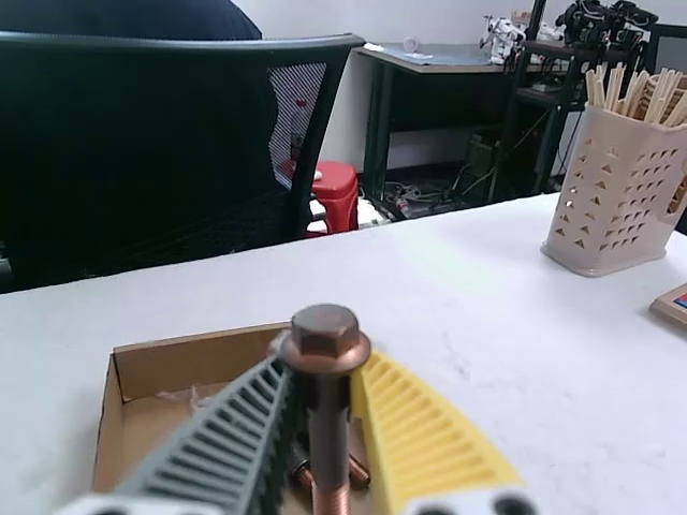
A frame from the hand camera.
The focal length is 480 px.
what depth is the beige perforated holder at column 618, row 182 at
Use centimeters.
Approximately 43.5 centimeters
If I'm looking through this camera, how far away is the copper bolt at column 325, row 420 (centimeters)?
Approximately 12.2 centimeters
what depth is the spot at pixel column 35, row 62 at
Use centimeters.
Approximately 50.8 centimeters
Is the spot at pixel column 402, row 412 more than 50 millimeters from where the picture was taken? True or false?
True
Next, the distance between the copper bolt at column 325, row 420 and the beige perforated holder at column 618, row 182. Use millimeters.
Approximately 416 millimeters
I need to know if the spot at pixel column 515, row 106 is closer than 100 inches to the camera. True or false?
True
